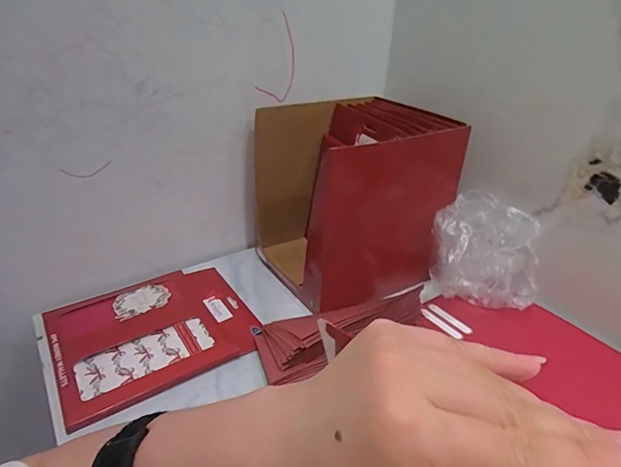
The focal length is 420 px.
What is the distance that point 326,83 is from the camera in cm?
77.2

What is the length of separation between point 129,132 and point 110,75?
7.2 cm

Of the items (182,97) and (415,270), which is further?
(415,270)

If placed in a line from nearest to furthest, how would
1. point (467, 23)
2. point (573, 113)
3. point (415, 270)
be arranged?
point (573, 113)
point (467, 23)
point (415, 270)

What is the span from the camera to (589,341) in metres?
0.541

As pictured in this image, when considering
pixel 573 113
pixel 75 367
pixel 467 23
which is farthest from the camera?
pixel 467 23

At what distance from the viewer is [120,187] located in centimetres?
56.8

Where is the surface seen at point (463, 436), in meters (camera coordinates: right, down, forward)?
(0.055, 0.073, 0.151)

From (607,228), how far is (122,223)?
633mm

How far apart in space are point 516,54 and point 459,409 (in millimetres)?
534

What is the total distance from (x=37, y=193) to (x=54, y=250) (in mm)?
80

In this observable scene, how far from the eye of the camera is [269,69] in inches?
26.52

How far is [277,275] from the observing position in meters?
0.645

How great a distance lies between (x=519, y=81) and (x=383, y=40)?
0.996 ft

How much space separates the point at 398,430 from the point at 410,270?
1.767 ft

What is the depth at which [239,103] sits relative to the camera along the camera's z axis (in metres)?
0.597

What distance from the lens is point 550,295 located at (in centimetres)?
56.7

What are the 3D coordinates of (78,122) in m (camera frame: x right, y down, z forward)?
(-0.280, -0.134, 0.505)

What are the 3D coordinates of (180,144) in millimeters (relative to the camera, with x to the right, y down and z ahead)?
(-182, -125, 586)

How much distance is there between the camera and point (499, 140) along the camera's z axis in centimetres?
59.3

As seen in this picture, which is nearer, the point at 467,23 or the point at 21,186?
the point at 21,186

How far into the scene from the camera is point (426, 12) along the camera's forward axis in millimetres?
623

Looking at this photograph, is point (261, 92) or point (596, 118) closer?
point (596, 118)
